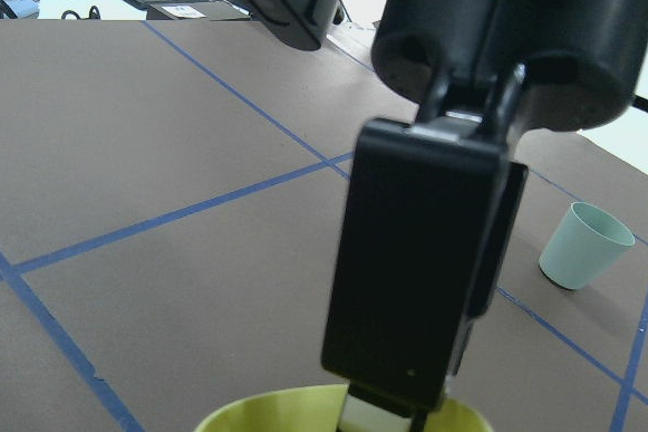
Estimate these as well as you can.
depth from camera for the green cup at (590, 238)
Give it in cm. 56.8cm from the camera.
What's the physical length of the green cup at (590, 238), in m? I'd put the green cup at (590, 238) at 0.100m.
